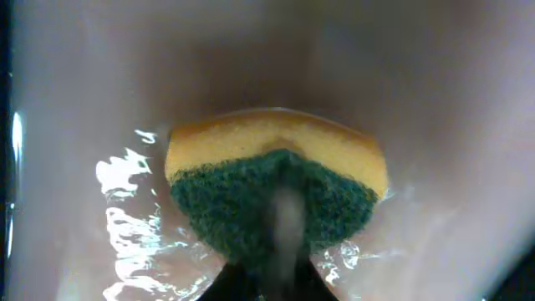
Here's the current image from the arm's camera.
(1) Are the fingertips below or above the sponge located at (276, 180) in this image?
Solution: below
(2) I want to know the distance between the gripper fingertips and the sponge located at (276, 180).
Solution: 1.4 in
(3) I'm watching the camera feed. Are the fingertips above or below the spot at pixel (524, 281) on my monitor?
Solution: above
